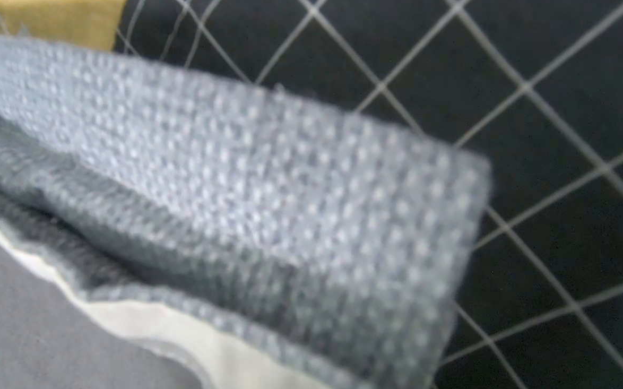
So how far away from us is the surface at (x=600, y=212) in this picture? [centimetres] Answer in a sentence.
Its depth is about 6.8 cm.
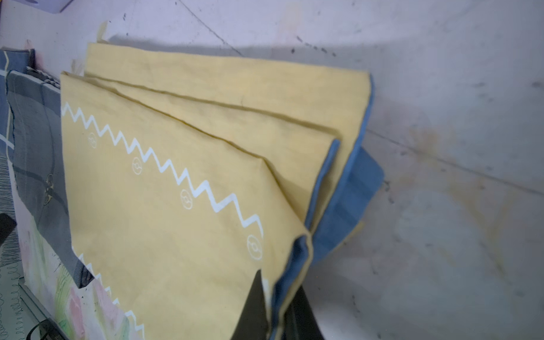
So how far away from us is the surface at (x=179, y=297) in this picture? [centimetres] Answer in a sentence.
Its depth is about 13.3 cm.
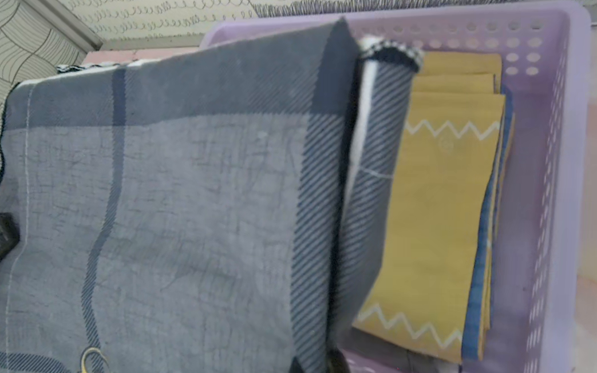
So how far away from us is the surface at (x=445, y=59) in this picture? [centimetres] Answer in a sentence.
Its depth is about 30.7 cm.
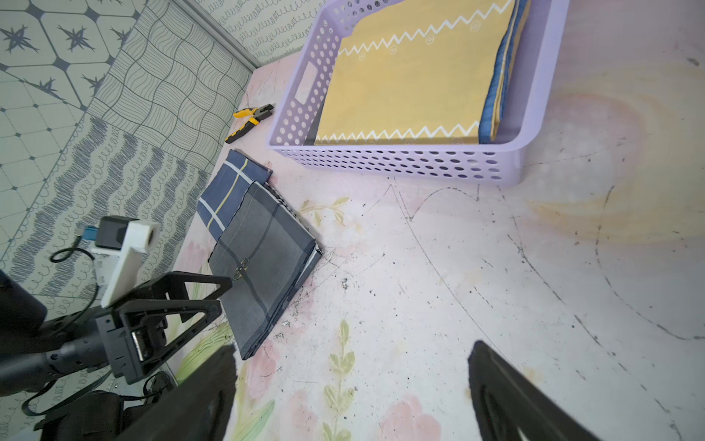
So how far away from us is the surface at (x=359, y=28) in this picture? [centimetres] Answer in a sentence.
Its depth is about 37.8 cm.
